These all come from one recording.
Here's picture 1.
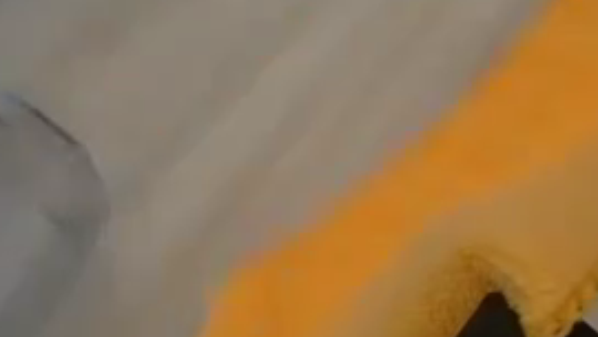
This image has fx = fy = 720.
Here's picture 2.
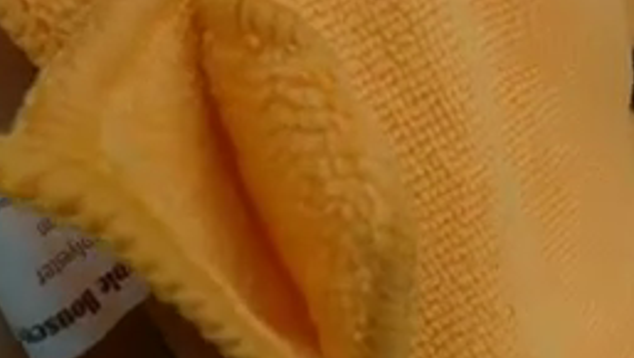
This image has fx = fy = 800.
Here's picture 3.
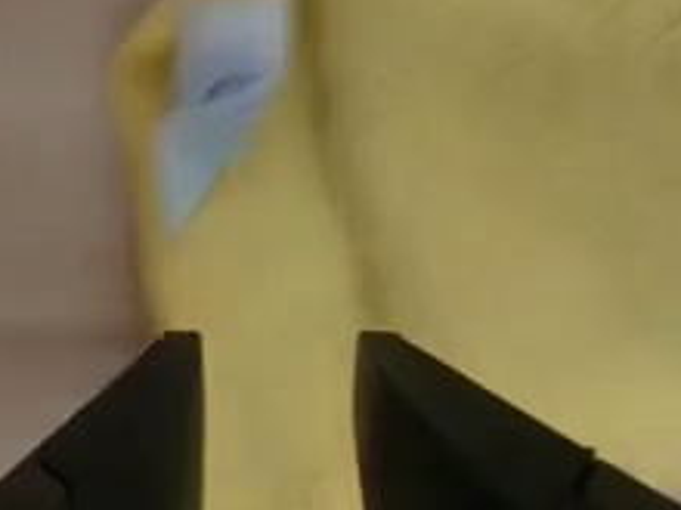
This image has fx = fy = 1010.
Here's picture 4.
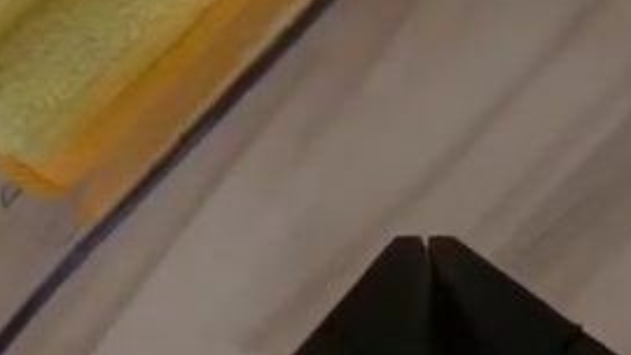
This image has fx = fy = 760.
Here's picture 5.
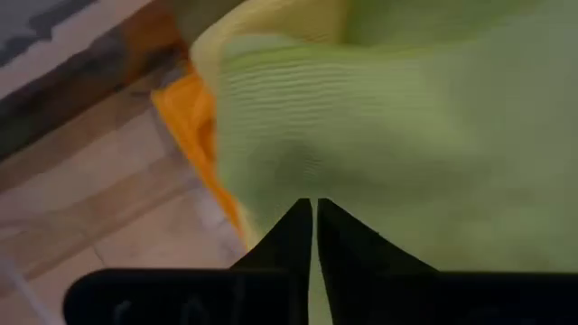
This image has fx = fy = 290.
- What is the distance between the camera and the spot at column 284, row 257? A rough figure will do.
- 6 cm
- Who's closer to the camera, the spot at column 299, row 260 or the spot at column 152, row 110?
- the spot at column 299, row 260
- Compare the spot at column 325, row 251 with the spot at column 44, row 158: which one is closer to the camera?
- the spot at column 325, row 251
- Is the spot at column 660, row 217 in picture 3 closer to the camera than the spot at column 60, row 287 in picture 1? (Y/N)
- Y
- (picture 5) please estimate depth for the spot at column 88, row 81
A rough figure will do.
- 14 cm
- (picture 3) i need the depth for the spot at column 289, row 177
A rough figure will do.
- 18 cm
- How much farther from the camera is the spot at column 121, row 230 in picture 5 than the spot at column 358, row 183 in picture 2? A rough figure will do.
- 7 cm
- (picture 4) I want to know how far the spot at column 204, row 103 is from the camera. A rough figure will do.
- 18 cm
